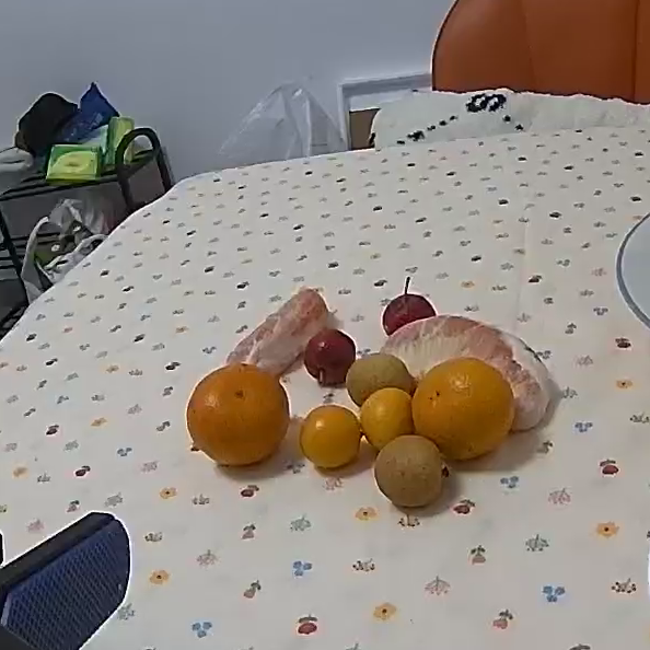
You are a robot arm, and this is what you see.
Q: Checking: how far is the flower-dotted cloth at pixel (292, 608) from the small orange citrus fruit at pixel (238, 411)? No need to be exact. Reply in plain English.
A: It's about 9 centimetres.
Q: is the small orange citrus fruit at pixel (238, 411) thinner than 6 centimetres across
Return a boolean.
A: True
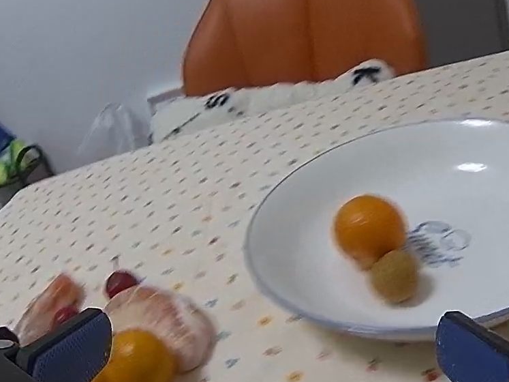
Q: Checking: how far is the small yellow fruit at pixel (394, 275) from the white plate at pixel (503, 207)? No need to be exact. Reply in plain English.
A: It's about 10 centimetres.
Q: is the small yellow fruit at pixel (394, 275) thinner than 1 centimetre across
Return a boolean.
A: False
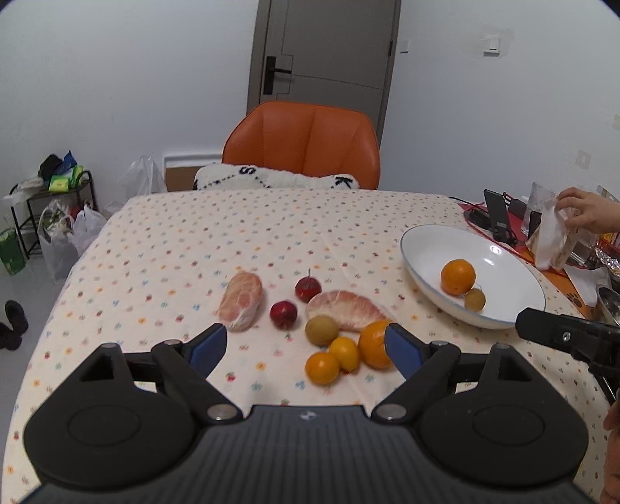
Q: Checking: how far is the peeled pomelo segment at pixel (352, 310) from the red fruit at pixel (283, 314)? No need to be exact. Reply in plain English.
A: It's about 6 centimetres.
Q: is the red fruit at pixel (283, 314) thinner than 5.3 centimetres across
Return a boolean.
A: True
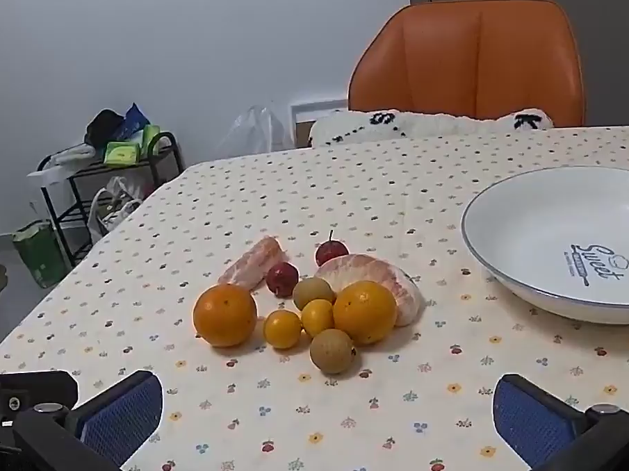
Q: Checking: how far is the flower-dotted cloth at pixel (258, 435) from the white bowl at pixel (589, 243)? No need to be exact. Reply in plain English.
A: It's about 28 centimetres.
